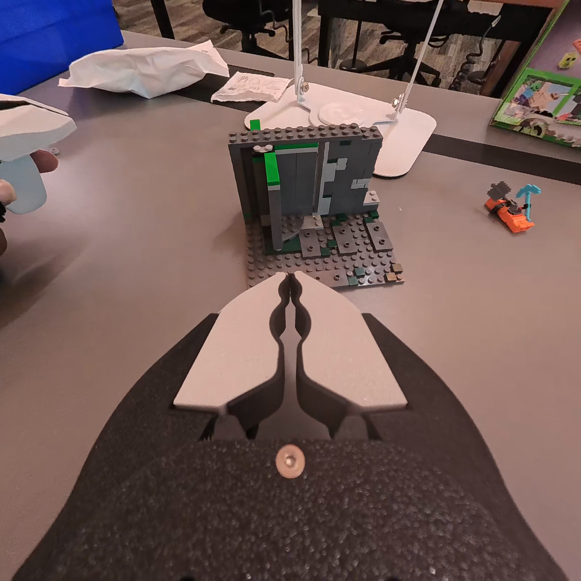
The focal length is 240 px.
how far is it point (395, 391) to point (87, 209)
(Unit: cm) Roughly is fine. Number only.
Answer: 31
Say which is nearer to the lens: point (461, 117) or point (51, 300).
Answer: point (51, 300)
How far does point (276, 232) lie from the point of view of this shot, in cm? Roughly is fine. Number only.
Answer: 19
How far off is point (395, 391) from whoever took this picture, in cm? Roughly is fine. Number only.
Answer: 7
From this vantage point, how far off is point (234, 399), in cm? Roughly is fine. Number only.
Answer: 7
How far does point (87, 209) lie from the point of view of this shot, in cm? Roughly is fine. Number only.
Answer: 25
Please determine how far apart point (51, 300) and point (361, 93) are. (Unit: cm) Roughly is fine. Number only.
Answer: 47
